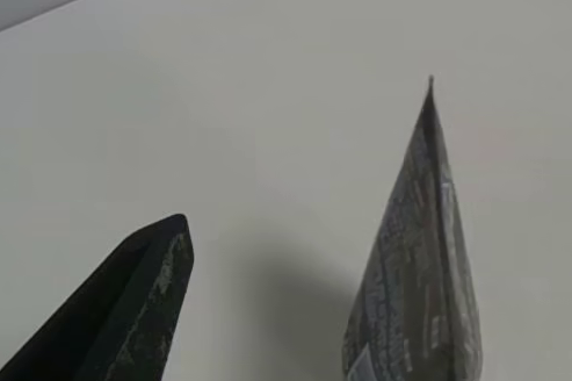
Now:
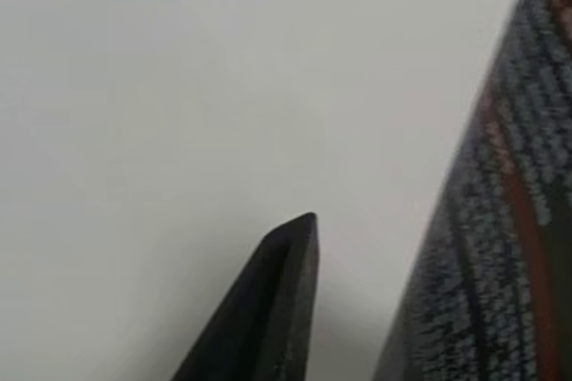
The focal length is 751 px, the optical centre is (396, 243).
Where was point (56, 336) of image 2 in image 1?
hidden
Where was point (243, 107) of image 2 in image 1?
[205, 130]
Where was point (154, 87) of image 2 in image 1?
[142, 124]
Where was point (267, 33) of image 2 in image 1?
[212, 70]
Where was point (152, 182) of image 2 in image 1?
[155, 193]
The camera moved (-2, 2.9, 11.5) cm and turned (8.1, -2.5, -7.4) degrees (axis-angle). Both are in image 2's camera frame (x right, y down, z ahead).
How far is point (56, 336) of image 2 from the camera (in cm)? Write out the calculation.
Match in image 1: hidden, so can't triangulate
Depth by eye ≈ 18.1 cm
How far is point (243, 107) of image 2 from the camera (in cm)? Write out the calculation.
Match in image 1: (205, 130)
Lens distortion: small
With the camera's turn undone = (205, 130) rotated by (-8.1, 2.5, 7.4) degrees = (251, 216)
Shift in y = 216 - 107 = 109 px
Pixels from centre = 216 - 243 = -27 px
Depth = (focal length × move down - pixels from centre × move ahead) / shift = (751 × 2.9 - (-27) × 11.5) / 109 = (2177.9 - (-310.5)) / 109 = 2488.4 / 109 = 22.8 cm
